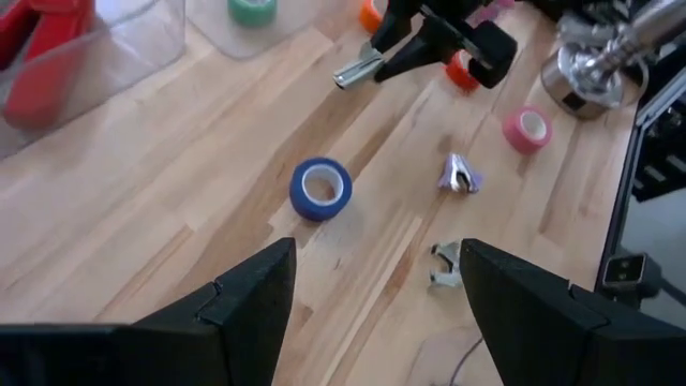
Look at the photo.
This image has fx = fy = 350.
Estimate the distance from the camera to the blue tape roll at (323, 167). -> ~35.3 cm.
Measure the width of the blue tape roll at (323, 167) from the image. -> ~6.2 cm.
